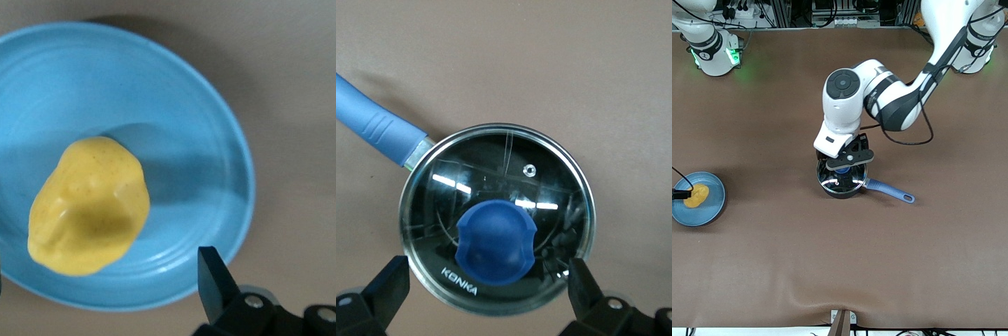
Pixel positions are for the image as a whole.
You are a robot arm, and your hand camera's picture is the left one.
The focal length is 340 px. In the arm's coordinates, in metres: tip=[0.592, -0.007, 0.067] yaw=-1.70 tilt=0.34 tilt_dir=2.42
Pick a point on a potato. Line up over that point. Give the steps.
Potato: at (89, 217)
Spot straight below the gripper: (110, 219)
Offset right in the image ≈ -0.011 m
Offset up in the image ≈ 0.003 m
Image right, in the arm's axes = (cos(yaw), sin(yaw)) = (cos(-1.70), sin(-1.70)) = (-0.129, -0.992)
Image up, in the arm's axes = (-sin(yaw), cos(yaw)) = (0.992, -0.129)
Move = offset right · image right + offset up · image up = -0.011 · (-0.129, -0.992) + 0.003 · (0.992, -0.129) = (0.004, 0.011) m
New position = tip + move = (0.592, -0.007) + (0.004, 0.011) = (0.596, 0.004) m
Length of the move = √(0.004² + 0.011²) = 0.012 m
Lined up before moving (within 0.02 m)? 0.012 < 0.02, so yes
